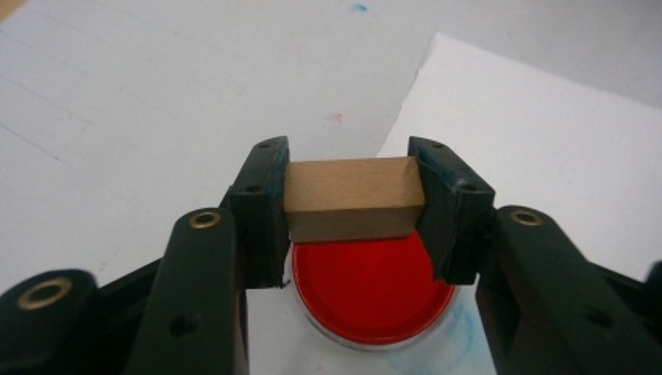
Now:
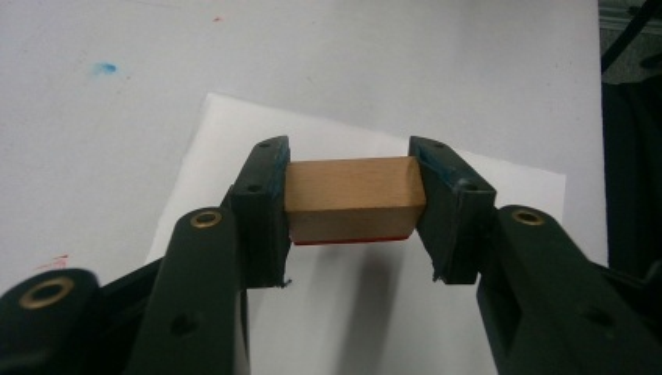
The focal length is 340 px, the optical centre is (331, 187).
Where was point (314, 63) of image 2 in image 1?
[514, 27]
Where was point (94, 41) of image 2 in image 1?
out of view
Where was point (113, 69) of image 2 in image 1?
[364, 9]
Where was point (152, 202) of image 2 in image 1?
[396, 95]
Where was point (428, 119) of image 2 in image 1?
[601, 76]
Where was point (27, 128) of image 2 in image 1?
[308, 39]
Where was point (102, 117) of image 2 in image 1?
[358, 39]
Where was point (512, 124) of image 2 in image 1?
out of view
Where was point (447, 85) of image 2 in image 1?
[619, 55]
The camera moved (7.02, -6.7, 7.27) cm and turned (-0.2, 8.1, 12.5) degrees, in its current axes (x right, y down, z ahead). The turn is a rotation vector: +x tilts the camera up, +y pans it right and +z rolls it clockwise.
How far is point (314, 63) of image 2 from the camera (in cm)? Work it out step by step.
Match in image 1: (514, 27)
Lens distortion: small
Without the rotation = (514, 27) rotated by (0.2, -8.1, -12.5) degrees = (421, 6)
Disparity in x = 421 − 314 = 107 px
Pixels from centre = 421 − 331 = 90 px
Depth = (focal length × move right − pixels from centre × move ahead) ÷ disparity = (340 × 7.02 − 90 × 7.27) ÷ 107 = (2386.8 − 654.3) ÷ 107 = 1732.5 ÷ 107 = 16.2 cm
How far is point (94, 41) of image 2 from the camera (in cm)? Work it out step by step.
Match in image 1: out of view, so can't triangulate
Depth by eye ≈ 17.5 cm
